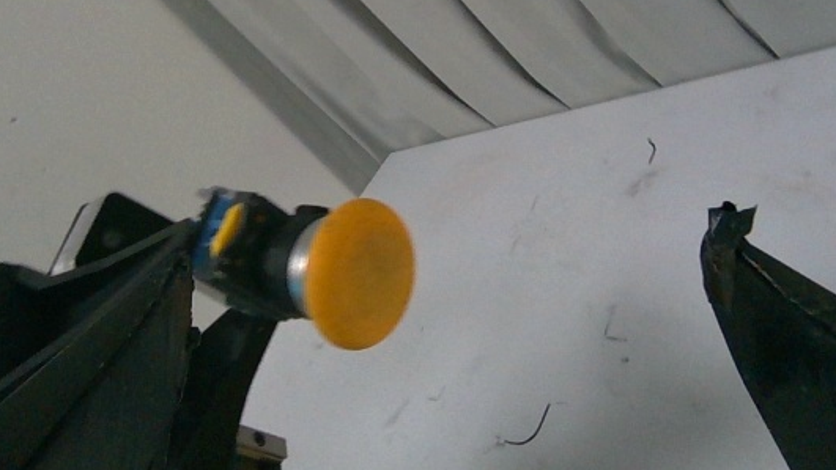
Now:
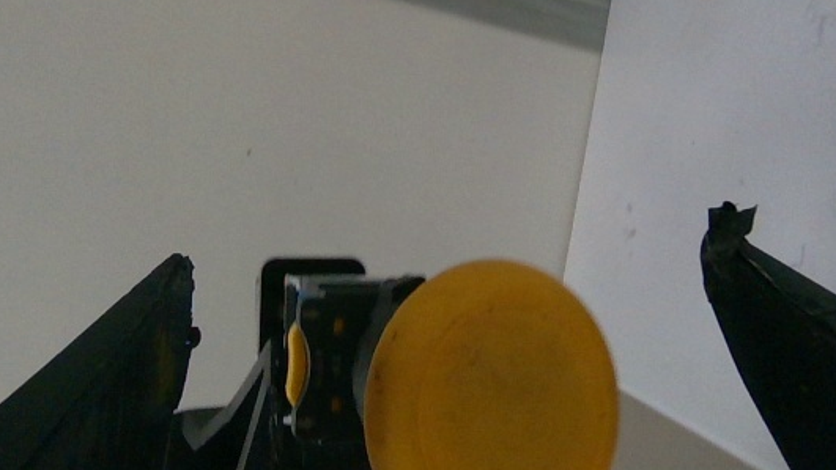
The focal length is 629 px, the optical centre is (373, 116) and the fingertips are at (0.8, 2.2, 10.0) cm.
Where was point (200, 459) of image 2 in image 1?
[33, 298]
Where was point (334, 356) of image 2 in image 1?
[252, 233]
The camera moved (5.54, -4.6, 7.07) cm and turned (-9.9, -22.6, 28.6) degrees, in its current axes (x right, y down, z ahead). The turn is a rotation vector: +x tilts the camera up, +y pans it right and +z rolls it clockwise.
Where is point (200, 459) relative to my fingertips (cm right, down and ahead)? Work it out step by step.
Same point in image 1: (33, 298)
Lens distortion: small
Without the rotation = (33, 298) rotated by (9.9, 22.6, -28.6) degrees = (391, 241)
Disparity in y = 241 - 459 = -218 px
Pixels from centre = 241 - 116 = 125 px
Depth = (focal length * move down - pixels from centre * move ahead) / disparity = (629 * (-4.6) - 125 * 7.07) / (-218) = (-2893.4 - 883.75) / (-218) = -3777.15 / (-218) = 17.3 cm
Right of the camera ≈ -4.8 cm
Down from the camera ≈ 9.6 cm
Offset = (right, down, depth) - fingertips = (-4.8, 9.6, 17.3) - (0.8, 2.2, 10.0) = (-5.6, 7.4, 7.3) cm
Between the fingers? no
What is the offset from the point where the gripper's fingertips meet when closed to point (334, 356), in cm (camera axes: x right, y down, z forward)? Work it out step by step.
Same point in image 1: (252, 233)
Lens distortion: small
Without the rotation = (252, 233) rotated by (9.9, 22.6, -28.6) degrees = (538, 109)
Disparity in y = 109 - 356 = -247 px
Pixels from centre = 109 - 116 = -7 px
Depth = (focal length * move down - pixels from centre * move ahead) / disparity = (629 * (-4.6) - (-7) * 7.07) / (-247) = (-2893.4 - (-49.49)) / (-247) = -2843.91 / (-247) = 11.5 cm
Right of the camera = (x - centre x) * depth / focal length = (334 - 373) * 11.5 / 629 = -0.7 cm
Down from the camera = (y - centre y) * depth / focal length = (356 - 116) * 11.5 / 629 = 4.4 cm
Offset = (right, down, depth) - fingertips = (-0.7, 4.4, 11.5) - (0.8, 2.2, 10.0) = (-1.5, 2.2, 1.5) cm
Between the fingers? no
